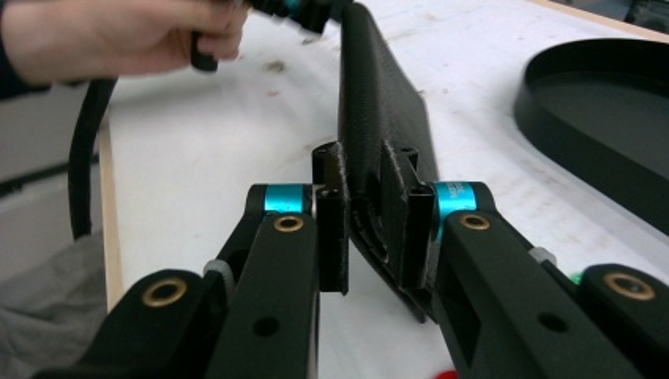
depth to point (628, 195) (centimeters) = 19.6
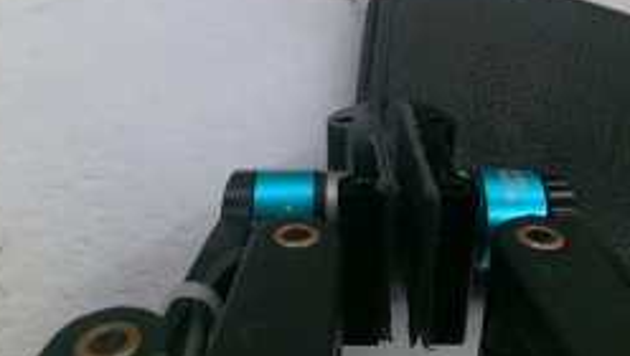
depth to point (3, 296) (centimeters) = 10.9
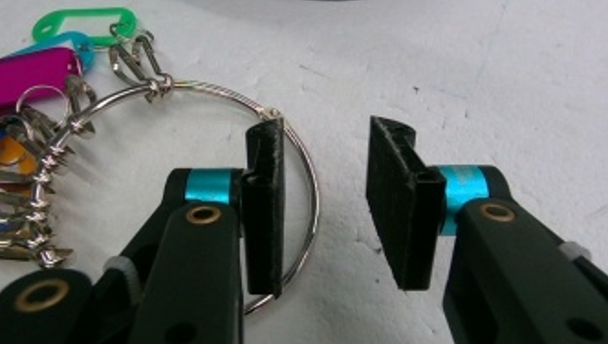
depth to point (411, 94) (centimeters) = 15.3
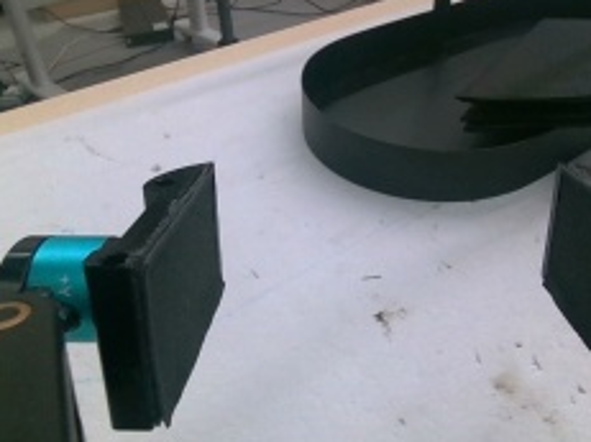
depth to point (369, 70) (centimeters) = 37.2
